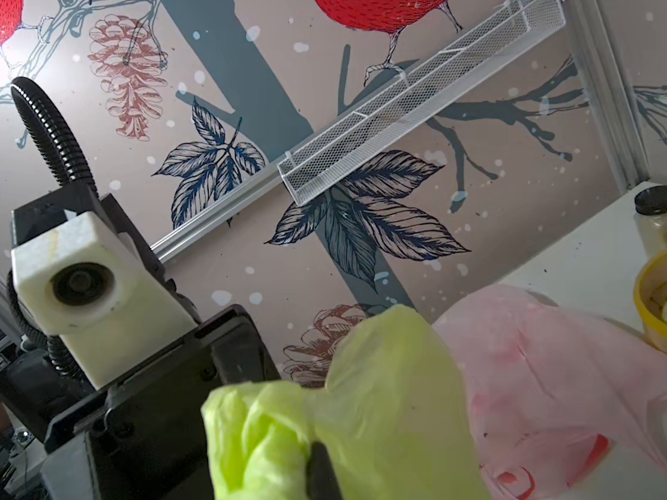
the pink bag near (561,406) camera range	50 centimetres
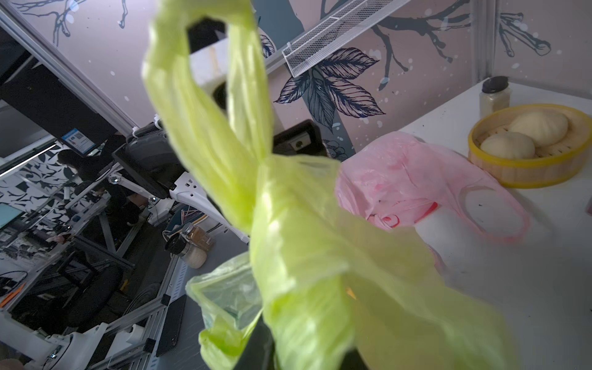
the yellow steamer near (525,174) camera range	38 centimetres
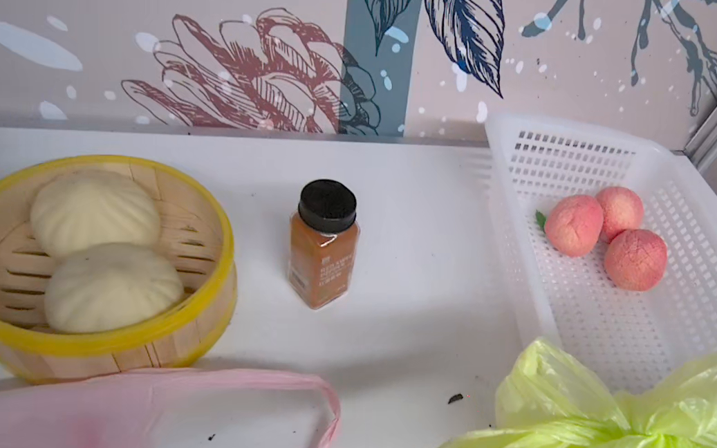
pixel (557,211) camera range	50 centimetres
